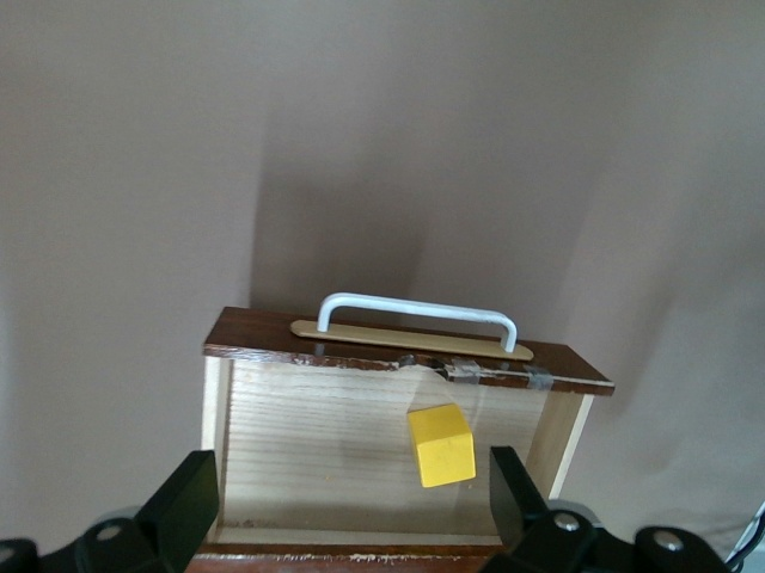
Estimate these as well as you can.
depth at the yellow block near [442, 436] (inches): 16
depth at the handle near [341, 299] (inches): 14
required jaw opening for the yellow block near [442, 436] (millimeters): 51
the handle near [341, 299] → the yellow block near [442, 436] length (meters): 0.15
